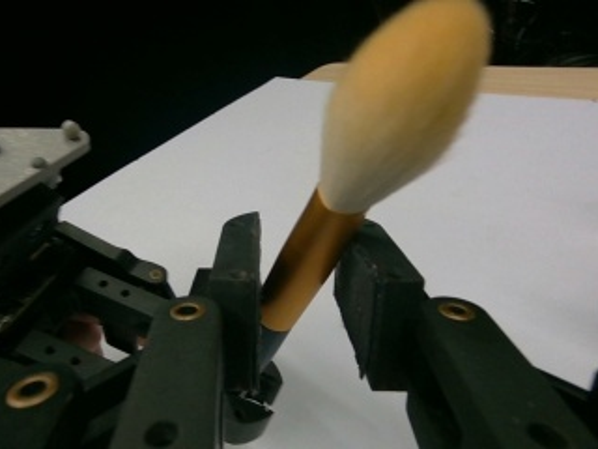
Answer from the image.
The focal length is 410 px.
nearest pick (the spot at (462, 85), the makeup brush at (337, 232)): spot at (462, 85)
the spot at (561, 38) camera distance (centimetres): 170.3
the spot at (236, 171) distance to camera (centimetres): 40.7
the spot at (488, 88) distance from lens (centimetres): 42.9
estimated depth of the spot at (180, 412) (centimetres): 4.8
